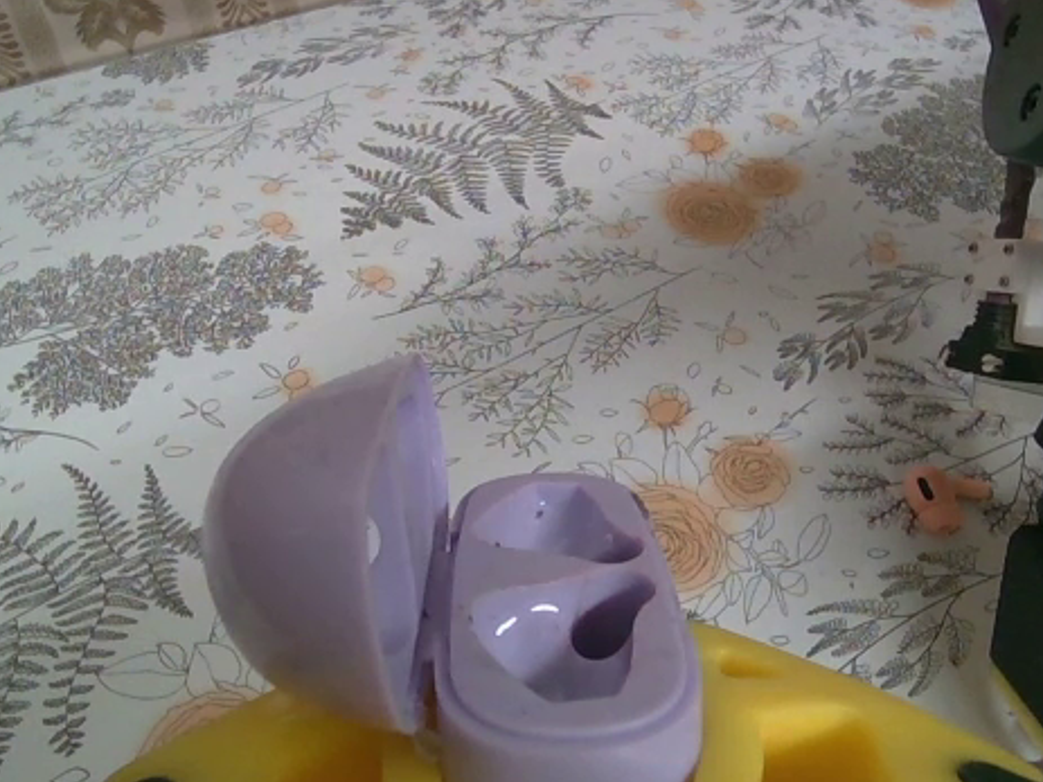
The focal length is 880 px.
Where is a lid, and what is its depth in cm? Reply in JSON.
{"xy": [327, 505], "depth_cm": 6.8}
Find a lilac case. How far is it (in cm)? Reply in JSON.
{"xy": [528, 607], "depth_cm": 7.6}
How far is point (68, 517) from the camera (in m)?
0.286
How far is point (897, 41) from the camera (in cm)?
51.6
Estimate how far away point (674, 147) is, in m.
0.436
